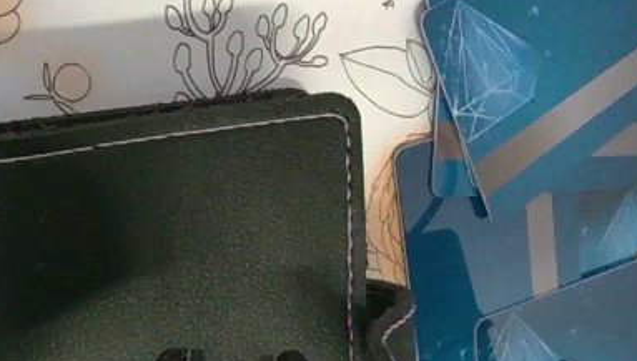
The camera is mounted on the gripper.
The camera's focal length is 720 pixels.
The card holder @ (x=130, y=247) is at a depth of 111 mm.
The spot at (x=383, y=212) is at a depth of 164 mm.
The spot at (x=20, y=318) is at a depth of 106 mm.
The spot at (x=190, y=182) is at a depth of 113 mm.
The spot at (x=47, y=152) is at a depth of 102 mm.
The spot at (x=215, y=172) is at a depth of 115 mm.
